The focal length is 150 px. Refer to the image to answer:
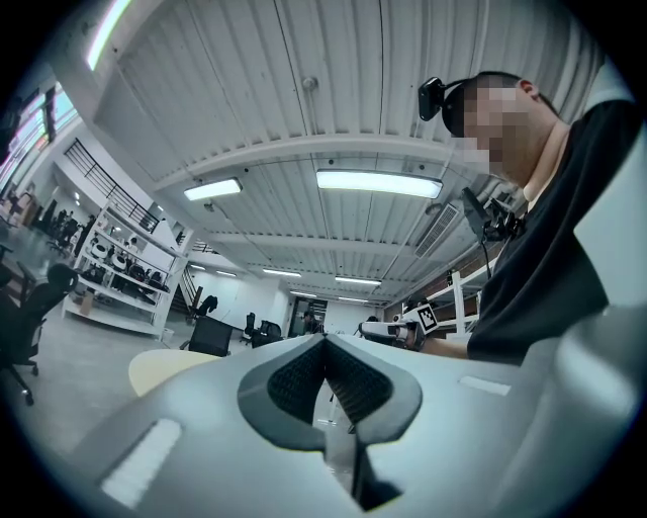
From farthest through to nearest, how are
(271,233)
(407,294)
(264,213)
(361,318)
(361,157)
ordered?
(361,318), (407,294), (271,233), (264,213), (361,157)

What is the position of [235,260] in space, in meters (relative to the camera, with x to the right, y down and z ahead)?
(-2.910, 0.086, 4.650)

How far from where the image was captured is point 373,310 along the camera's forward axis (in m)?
5.102

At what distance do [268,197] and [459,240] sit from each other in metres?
2.987

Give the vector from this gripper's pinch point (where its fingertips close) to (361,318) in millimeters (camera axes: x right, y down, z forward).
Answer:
(1338, 2056, 4926)

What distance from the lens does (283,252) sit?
4044 mm

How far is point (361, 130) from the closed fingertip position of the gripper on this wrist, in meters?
1.699

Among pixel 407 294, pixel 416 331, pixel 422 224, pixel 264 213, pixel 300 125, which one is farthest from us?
pixel 407 294

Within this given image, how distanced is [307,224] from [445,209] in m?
2.141

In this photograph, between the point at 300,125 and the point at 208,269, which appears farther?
the point at 208,269

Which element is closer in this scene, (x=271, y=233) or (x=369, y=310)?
(x=271, y=233)

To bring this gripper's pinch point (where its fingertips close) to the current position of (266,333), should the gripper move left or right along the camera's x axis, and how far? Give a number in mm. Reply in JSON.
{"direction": "left", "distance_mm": 706}

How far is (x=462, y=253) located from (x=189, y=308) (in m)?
8.087

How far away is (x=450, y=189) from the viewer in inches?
57.39

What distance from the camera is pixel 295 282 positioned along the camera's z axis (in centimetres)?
530.2

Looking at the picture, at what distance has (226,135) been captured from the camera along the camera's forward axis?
51.73 inches

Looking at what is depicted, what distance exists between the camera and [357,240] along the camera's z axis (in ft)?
9.561

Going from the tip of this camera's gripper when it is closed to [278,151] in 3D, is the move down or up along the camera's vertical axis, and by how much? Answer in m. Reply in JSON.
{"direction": "up", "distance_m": 1.138}

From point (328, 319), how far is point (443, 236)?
4363 mm

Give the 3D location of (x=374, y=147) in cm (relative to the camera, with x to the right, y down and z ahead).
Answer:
(46.5, -99.8, 115.7)

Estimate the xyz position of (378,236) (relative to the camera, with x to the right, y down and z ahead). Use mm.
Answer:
(1014, -396, 2666)

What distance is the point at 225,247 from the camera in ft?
14.076

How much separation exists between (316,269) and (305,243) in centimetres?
176.3

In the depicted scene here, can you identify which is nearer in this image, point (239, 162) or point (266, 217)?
point (239, 162)

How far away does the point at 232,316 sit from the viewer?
5.019 m

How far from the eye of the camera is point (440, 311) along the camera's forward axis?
2.584 m

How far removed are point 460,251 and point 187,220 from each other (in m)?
5.731
